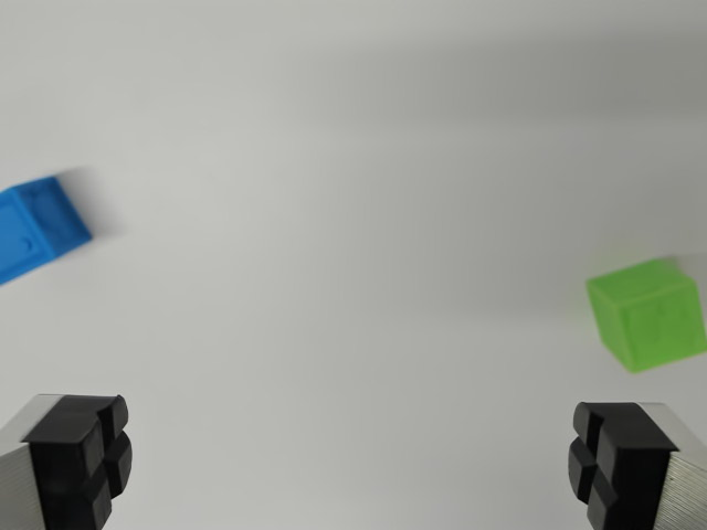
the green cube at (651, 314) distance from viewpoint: 36.6 centimeters
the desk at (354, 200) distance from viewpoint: 41.2 centimeters
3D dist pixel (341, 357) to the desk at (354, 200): 12.7 centimeters
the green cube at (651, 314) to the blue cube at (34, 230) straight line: 41.0 centimeters
